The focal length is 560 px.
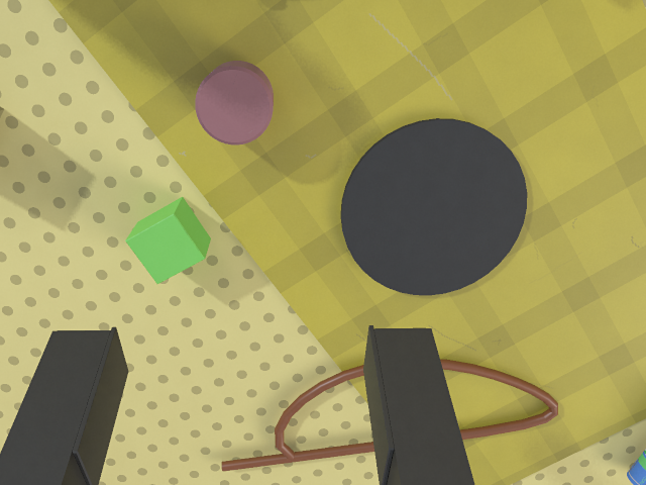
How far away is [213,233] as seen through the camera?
0.286 m

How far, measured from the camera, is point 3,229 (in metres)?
0.277

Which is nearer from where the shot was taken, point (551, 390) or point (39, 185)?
point (39, 185)

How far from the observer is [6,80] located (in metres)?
0.250

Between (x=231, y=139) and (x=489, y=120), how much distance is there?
0.124 m

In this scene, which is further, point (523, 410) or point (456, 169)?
point (523, 410)

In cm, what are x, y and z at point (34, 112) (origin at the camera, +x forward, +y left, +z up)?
(25.6, 13.6, 6.1)

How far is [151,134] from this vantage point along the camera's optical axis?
0.867ft

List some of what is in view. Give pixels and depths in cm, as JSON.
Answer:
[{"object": "coaster", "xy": [433, 206], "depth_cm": 28.3}, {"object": "cylinder", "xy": [235, 102], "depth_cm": 23.2}, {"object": "block", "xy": [169, 240], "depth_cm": 25.8}]

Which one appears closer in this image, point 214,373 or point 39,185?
point 39,185

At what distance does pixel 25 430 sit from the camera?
10.7 cm

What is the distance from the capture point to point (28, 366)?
0.309 meters

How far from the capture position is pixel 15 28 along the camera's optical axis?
0.793ft

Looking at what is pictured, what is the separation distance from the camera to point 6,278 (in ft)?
0.942

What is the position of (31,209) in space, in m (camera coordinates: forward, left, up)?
(0.274, 0.147, 0.016)

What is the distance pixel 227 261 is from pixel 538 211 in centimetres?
16.2

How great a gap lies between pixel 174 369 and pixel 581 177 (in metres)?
0.240

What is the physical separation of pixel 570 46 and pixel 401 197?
0.332ft
